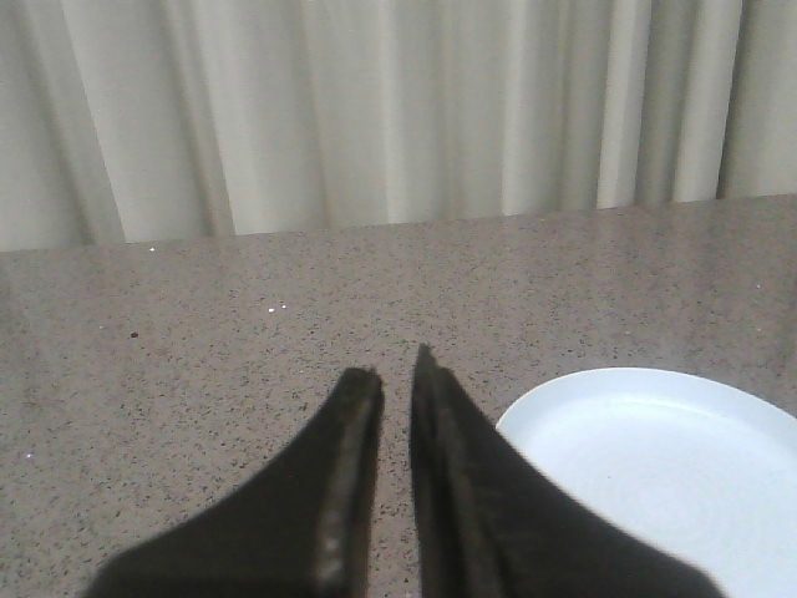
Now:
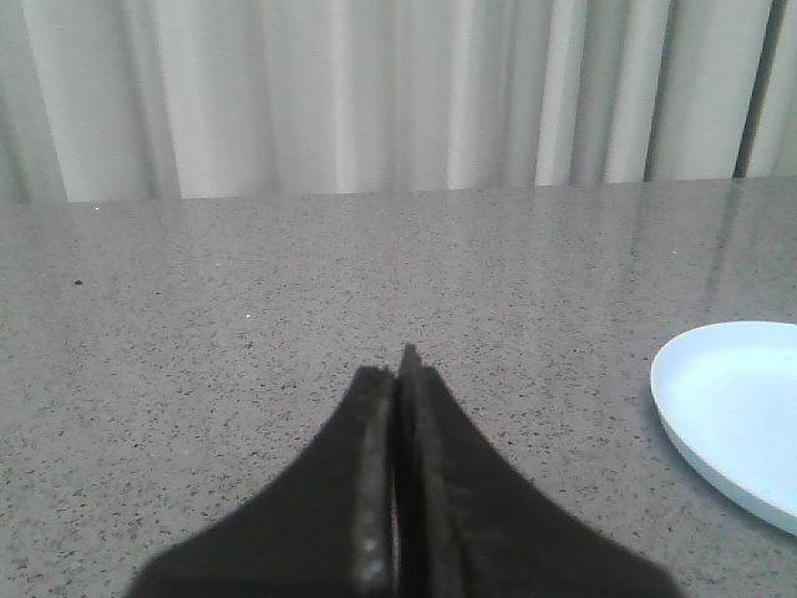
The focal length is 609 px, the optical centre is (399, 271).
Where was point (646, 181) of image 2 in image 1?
[720, 199]
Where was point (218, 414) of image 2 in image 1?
hidden
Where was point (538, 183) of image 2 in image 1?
[601, 206]
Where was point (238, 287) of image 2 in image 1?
[290, 335]
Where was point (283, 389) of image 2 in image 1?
hidden
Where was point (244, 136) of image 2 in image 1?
[294, 170]
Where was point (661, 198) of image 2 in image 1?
[739, 219]
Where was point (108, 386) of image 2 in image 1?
[162, 454]
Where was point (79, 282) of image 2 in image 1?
[135, 332]
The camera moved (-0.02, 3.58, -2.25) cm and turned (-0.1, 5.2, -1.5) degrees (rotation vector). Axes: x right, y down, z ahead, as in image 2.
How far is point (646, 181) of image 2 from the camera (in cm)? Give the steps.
Same point in image 1: (720, 199)
Lens distortion: small
Without the rotation = (720, 199) rotated by (0.1, -5.2, 1.5) degrees = (654, 208)
Disparity in y = 208 - 181 = 27 px
Pixels from centre = 208 - 271 = -63 px
Depth = (focal length * move down - pixels from centre * move ahead) / disparity = (609 * 3.58 - (-63) * (-2.25)) / 27 = (2180.22 - 141.75) / 27 = 2038.47 / 27 = 75.5 cm
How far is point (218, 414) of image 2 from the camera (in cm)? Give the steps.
Same point in image 1: hidden, so can't triangulate
Estimated depth ~ 36.6 cm
